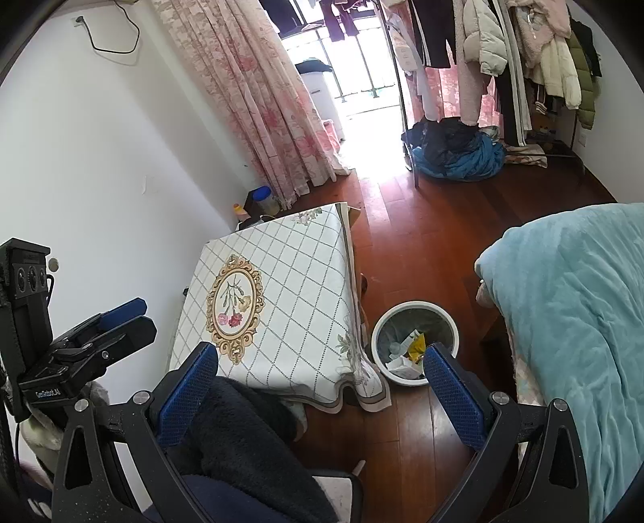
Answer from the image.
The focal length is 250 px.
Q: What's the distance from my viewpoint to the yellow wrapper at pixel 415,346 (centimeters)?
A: The range from the camera to the yellow wrapper at pixel 415,346 is 72.5 cm.
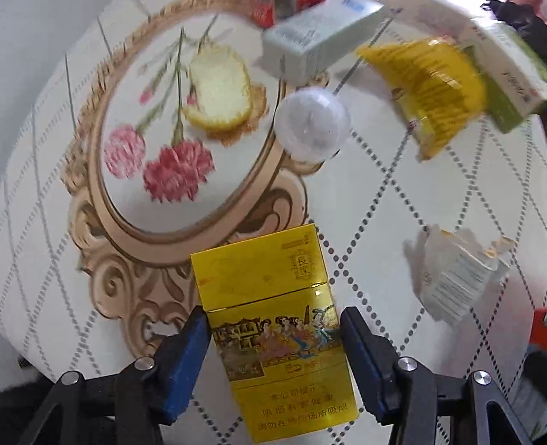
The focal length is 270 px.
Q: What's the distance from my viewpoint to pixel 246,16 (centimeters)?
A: The range from the camera to pixel 246,16 is 21.6 cm.
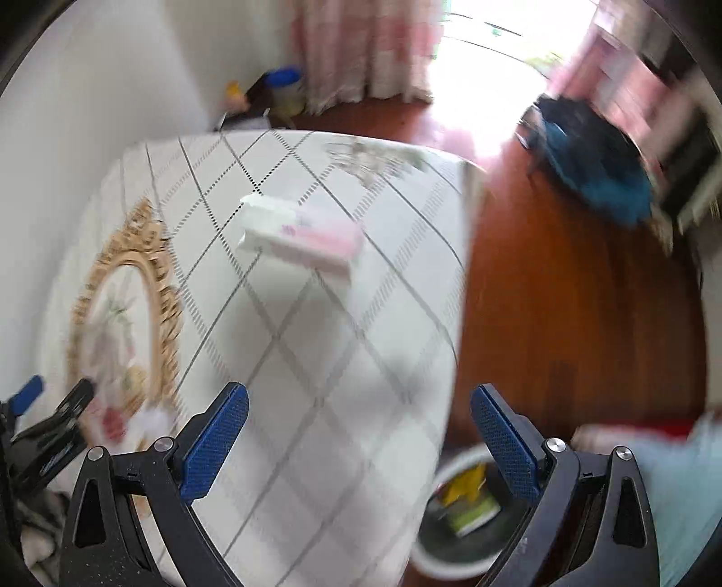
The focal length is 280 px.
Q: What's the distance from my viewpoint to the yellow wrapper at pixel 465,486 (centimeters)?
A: The range from the camera to the yellow wrapper at pixel 465,486 is 43.0 cm.
